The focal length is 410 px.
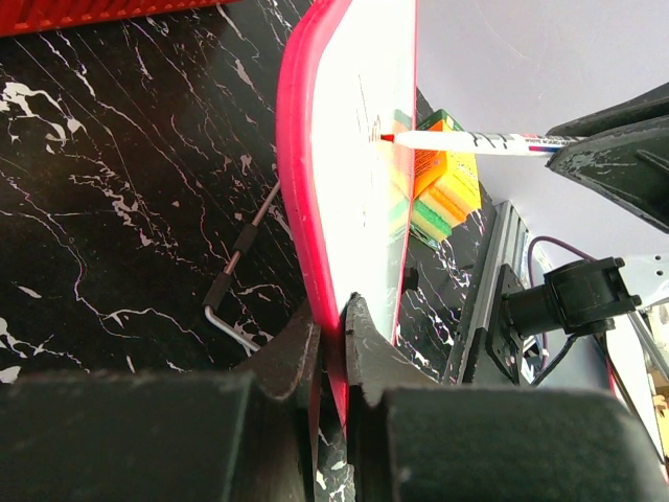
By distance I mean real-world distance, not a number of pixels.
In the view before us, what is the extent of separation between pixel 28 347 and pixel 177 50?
250 mm

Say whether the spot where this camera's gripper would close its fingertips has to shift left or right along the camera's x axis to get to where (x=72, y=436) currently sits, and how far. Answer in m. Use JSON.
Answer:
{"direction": "left", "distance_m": 0.018}

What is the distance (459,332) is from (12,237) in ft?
1.40

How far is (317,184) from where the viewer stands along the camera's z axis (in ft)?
0.30

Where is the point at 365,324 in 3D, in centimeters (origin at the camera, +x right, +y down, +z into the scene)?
(0.8, 2.0, 11.7)

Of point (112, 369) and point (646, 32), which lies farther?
point (646, 32)

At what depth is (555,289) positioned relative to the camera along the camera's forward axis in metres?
0.51

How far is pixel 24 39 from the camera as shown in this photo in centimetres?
24.1

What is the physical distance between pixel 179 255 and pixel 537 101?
0.67 m

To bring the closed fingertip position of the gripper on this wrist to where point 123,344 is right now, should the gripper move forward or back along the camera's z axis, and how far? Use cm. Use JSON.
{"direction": "forward", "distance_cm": 6.9}

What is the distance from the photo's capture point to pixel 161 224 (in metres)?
0.26

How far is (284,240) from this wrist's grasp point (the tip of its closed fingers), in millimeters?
191

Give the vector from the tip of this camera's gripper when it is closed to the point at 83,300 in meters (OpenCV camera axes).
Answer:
(-0.131, 0.005, 0.063)

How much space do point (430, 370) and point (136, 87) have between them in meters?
0.35

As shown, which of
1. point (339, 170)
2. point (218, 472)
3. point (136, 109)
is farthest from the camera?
point (136, 109)

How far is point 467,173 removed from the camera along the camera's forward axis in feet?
1.59

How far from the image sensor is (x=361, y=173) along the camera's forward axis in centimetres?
14.6

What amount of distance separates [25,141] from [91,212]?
49 millimetres

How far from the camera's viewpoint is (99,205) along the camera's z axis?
23.7 centimetres

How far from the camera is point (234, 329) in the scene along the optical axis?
0.27 metres

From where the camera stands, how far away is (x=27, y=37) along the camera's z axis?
0.24 meters

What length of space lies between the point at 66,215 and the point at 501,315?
50.3 cm

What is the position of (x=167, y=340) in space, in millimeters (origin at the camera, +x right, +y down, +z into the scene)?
(-98, 50, 236)

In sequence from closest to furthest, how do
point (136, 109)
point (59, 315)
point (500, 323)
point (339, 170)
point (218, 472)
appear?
point (218, 472) → point (339, 170) → point (59, 315) → point (136, 109) → point (500, 323)

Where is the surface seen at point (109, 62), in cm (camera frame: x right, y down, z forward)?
(-15.6, -13.2, 27.7)

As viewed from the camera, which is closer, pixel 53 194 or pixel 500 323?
pixel 53 194

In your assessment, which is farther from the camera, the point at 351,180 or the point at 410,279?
the point at 410,279
